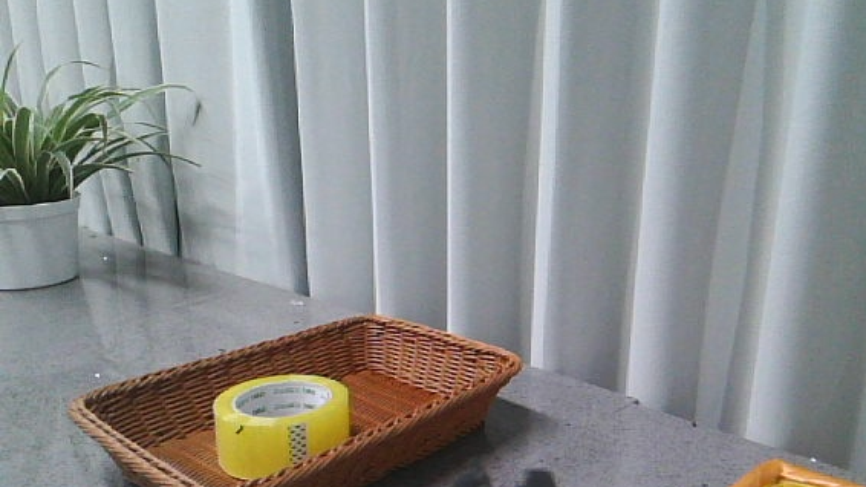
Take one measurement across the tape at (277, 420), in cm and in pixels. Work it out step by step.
True size ≈ 10.5 cm
Edge pixels: (216, 434), (348, 415)
Size in the image = sqrt((348 - 216)^2 + (434 - 415)^2) = 133 px
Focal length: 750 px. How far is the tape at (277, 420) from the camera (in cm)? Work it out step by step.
Distance from the camera = focal length * true size / size in the image = 750 * 10.5 / 133 = 59.2 cm
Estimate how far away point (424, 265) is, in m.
0.965
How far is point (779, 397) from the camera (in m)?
0.698
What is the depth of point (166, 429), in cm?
67.6
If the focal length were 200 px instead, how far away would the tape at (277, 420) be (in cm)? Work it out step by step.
Distance from the camera = focal length * true size / size in the image = 200 * 10.5 / 133 = 15.8 cm
